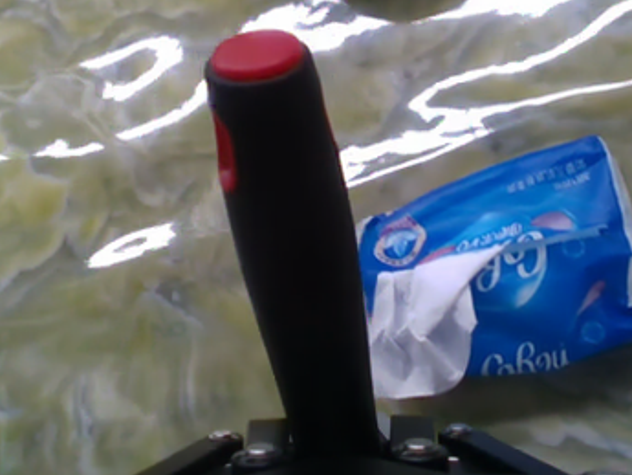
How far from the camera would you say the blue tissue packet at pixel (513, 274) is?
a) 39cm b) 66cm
a
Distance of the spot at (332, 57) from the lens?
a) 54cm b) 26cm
a
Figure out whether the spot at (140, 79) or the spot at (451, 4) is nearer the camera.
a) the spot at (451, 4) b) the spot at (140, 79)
a
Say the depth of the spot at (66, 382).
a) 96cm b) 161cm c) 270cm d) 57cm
d
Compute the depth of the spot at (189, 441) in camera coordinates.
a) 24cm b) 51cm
b
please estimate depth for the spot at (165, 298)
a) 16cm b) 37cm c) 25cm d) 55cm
d
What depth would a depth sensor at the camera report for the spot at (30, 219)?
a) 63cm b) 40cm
a
